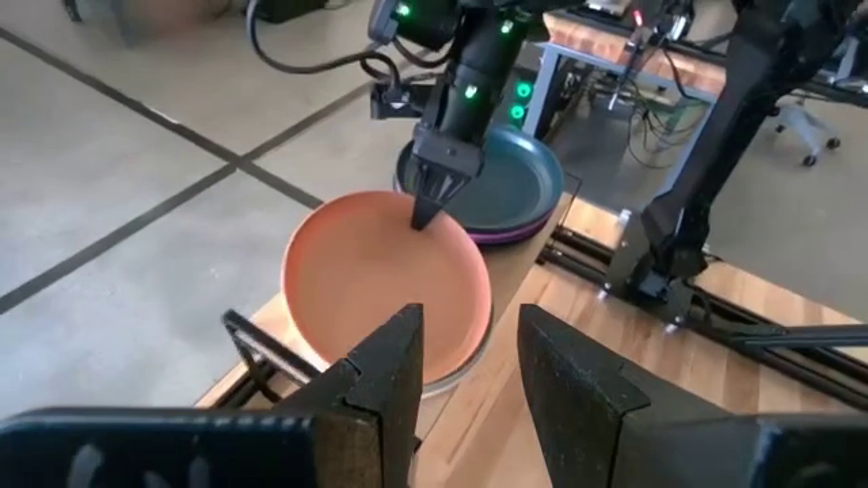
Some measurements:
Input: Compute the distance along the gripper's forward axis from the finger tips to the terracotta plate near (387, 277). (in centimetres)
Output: 30.1
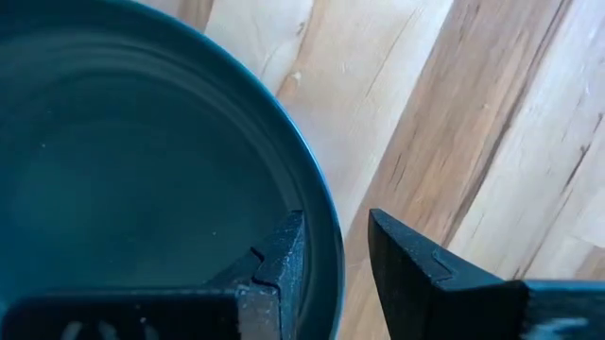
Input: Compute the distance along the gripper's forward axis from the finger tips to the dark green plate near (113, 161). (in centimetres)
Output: 4.0
